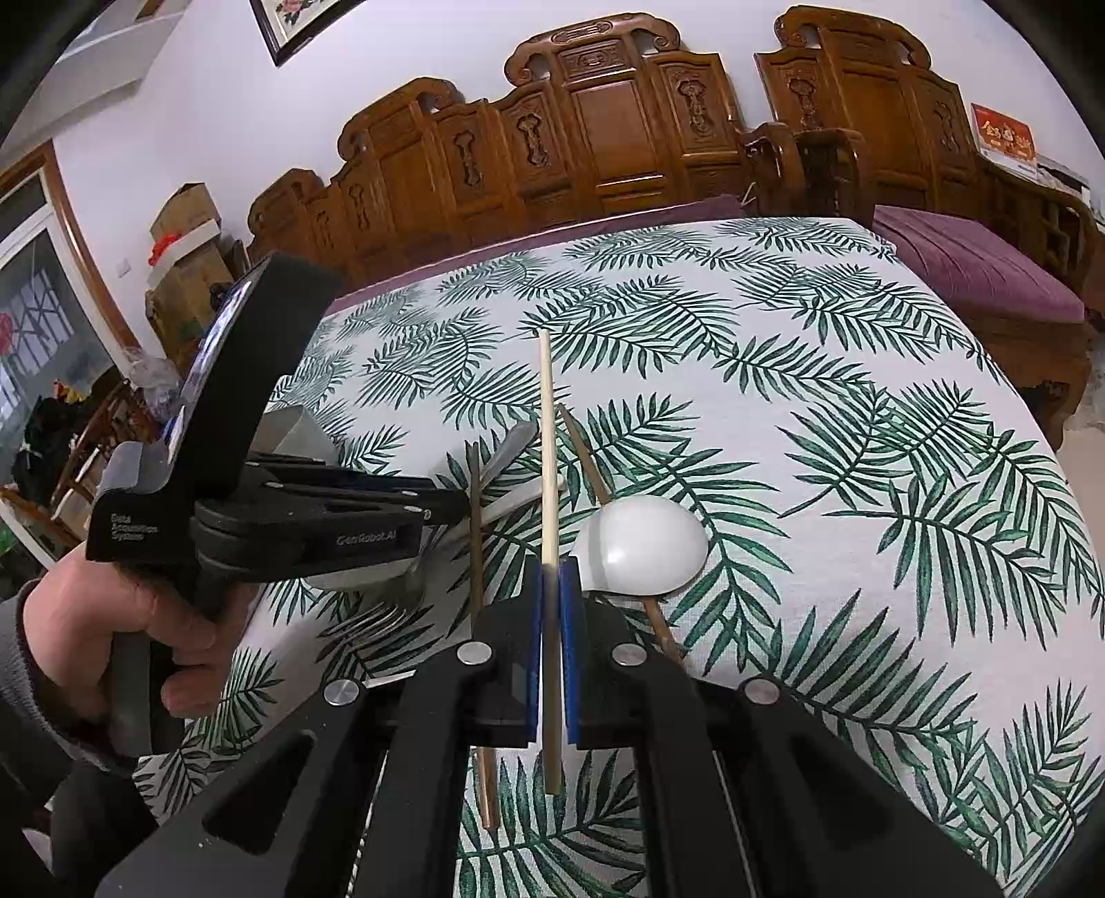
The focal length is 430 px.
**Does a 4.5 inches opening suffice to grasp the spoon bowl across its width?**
yes

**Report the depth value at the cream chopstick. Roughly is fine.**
6 inches

